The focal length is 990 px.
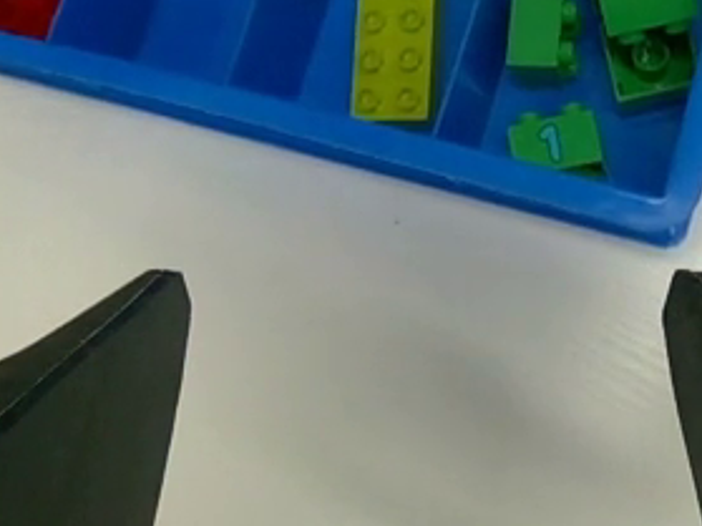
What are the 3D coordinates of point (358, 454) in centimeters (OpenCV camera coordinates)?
(0.4, 7.2, 39.3)

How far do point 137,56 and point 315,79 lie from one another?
8.6 cm

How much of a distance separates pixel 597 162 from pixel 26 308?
0.259 metres

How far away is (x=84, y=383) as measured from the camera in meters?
0.107

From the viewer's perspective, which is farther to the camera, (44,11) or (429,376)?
(44,11)

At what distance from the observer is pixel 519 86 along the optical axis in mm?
375

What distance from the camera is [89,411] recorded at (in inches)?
4.28

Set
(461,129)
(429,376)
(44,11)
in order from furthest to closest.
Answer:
(44,11) → (429,376) → (461,129)

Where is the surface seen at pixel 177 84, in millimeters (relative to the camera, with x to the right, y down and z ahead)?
(-59, -62, 343)

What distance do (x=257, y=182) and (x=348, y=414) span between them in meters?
0.103

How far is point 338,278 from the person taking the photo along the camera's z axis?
40.4cm

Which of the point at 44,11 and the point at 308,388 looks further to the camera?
the point at 44,11

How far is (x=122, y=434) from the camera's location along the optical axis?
0.121m

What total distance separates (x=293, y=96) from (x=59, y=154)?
0.118 metres

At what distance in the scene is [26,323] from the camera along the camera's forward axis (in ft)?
1.478

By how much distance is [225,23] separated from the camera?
42.8 centimetres

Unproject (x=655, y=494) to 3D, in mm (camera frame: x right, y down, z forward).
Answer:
(109, 82, 354)

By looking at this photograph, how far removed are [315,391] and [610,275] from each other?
0.407ft

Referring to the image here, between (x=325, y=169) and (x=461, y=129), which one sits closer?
(x=461, y=129)

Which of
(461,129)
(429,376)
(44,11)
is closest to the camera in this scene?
(461,129)

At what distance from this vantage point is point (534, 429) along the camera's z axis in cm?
37.1

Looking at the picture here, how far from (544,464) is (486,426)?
0.025m

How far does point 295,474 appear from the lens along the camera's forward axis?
1.315 ft
